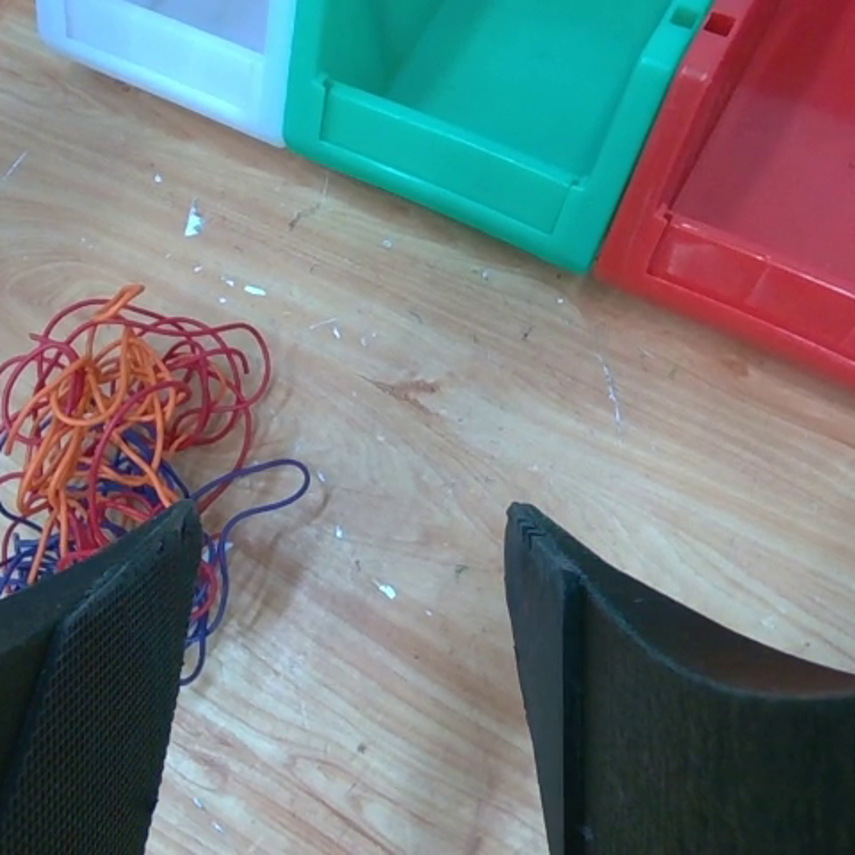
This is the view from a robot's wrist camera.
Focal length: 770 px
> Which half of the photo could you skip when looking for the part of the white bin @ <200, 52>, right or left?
right
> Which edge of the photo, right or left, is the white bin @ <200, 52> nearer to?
left
